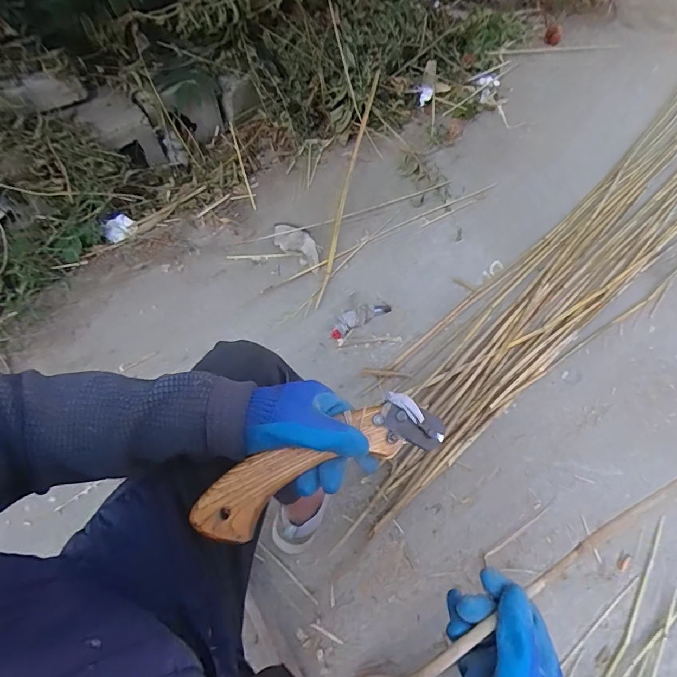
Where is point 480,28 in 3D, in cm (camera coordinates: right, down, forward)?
(49.1, -107.0, 140.7)

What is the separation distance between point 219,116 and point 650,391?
1313 millimetres

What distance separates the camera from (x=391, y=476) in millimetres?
876

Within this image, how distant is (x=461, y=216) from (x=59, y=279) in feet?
3.39

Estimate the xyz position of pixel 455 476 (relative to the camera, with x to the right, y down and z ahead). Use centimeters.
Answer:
(24.7, 28.7, 90.2)

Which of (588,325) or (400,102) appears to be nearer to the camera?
(588,325)

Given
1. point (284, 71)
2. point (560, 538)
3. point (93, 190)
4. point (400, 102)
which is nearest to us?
point (560, 538)

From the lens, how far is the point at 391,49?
125.2 centimetres

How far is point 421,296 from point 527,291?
266mm

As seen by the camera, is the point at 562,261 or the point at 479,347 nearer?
the point at 479,347

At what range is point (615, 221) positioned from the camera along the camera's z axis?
3.793ft

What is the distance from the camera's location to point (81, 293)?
104.9 cm

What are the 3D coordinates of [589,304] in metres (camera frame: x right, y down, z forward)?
(0.639, -0.087, 1.053)

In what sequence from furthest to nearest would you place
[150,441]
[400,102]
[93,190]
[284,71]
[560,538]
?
[400,102] → [284,71] → [93,190] → [560,538] → [150,441]

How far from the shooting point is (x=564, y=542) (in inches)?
33.50

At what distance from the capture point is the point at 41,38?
3.395 ft

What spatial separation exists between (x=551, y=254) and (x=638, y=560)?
0.72 metres

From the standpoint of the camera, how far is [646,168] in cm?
124.3

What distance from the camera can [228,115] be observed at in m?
1.21

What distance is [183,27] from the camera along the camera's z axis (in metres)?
0.99

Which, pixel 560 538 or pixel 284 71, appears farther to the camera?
pixel 284 71

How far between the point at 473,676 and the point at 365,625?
492 mm

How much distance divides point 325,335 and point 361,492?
0.36 meters
